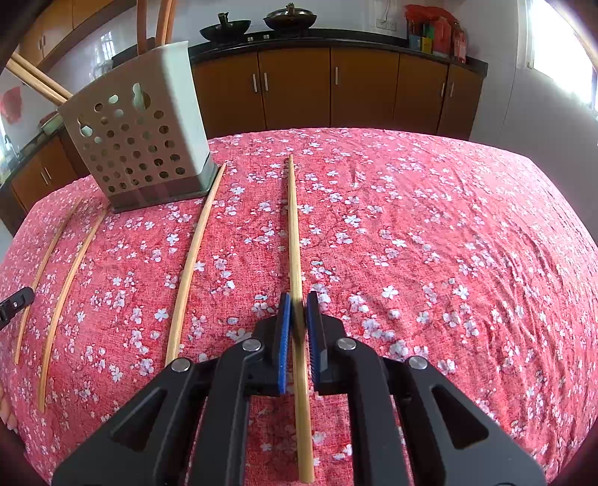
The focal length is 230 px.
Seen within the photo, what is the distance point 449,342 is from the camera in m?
0.107

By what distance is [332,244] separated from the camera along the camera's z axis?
160 millimetres

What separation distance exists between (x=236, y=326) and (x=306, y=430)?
0.228ft

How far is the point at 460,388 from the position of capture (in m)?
0.087

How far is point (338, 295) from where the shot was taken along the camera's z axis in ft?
0.442

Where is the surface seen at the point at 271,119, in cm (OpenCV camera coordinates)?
(-15.8, -70.9, 118.1)

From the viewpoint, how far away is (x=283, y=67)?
952mm

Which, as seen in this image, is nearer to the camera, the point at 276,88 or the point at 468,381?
the point at 468,381

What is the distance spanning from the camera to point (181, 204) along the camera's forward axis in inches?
7.82

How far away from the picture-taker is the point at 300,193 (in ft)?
0.650

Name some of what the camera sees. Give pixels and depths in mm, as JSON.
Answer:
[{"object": "holder", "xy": [138, 149], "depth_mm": 153}]

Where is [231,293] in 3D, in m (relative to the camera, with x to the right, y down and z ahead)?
(-0.042, 0.032, 0.137)

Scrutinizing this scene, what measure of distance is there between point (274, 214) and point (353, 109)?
1.306 metres

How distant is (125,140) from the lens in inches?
5.58

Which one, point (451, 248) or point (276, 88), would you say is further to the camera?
point (276, 88)

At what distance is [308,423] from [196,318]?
8.8 centimetres

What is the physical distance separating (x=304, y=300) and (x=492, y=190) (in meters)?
0.269
